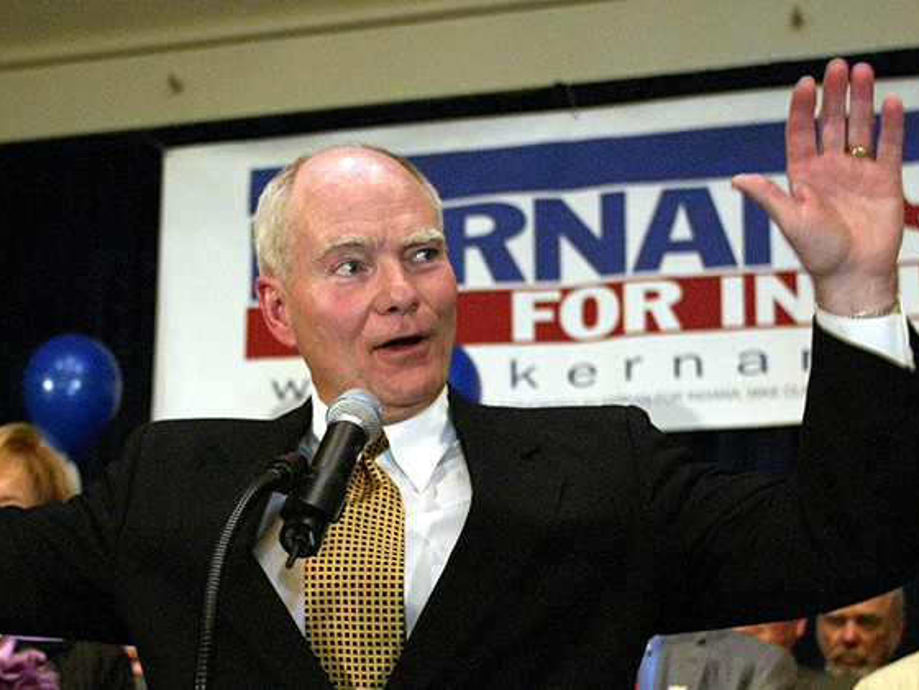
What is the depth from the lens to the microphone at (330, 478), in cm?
139.6
